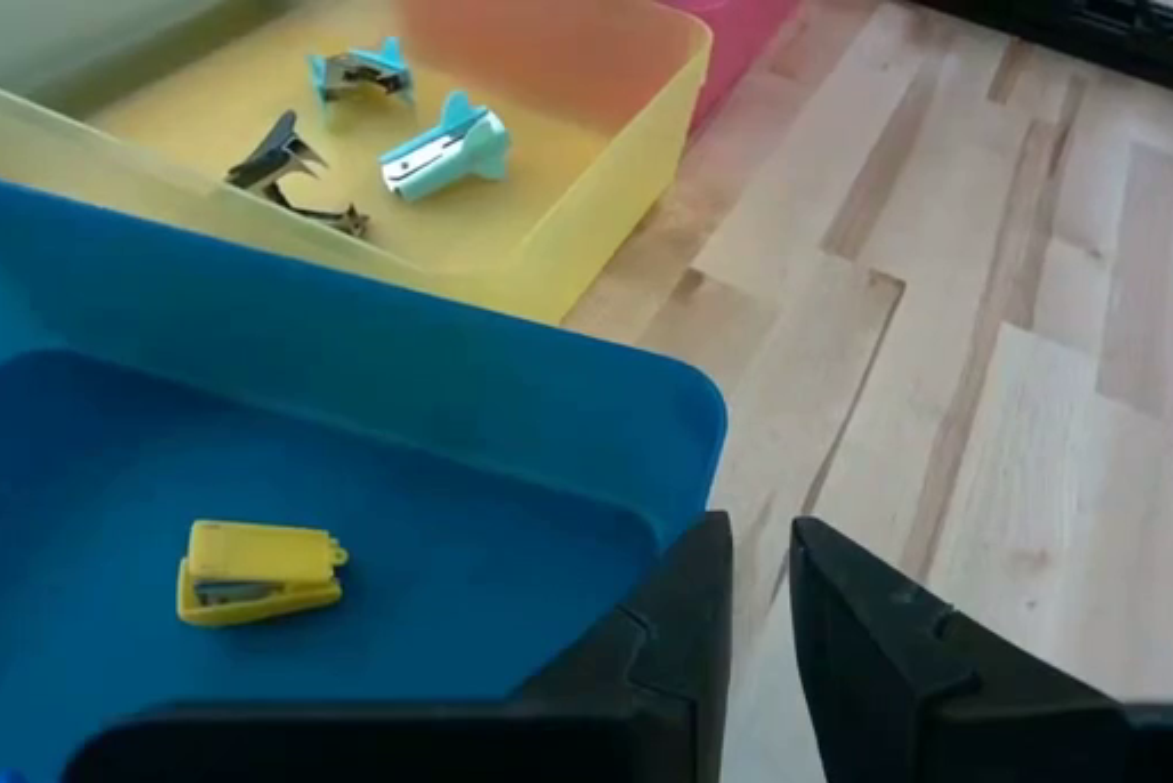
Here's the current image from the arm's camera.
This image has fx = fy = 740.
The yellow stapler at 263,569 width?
2.6 cm

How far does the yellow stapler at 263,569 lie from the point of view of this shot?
19.2 cm

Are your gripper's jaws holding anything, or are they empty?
They are empty.

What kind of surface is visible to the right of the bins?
A light wood-plank surface.

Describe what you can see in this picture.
A small yellow stapler lies in a blue bin in front of a yellow bin holding three staple removers, with black gripper jaws in the foreground and part of a pink item behind.

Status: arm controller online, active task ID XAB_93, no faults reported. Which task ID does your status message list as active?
The active task ID is XAB_93.

